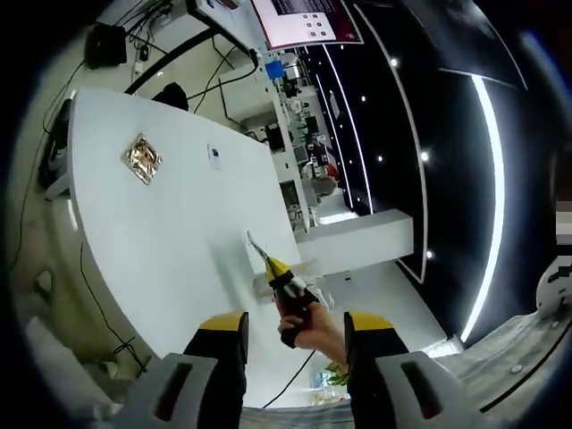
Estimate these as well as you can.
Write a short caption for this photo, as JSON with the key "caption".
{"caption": "A hand holds a yellow and black tool over a white table, seen between two gripper fingers in a room with bright strip lights."}
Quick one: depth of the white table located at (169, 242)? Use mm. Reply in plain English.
It's 231 mm away.
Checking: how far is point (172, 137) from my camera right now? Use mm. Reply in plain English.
Point (172, 137) sits about 259 mm away.
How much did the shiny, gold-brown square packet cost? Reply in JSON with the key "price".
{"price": "can't tell from the photo"}
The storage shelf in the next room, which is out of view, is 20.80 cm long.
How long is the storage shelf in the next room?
The storage shelf in the next room is 20.80 cm long.
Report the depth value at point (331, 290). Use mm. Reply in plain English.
It's about 3456 mm away.
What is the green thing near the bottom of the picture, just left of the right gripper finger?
It looks like a leafy green plant.
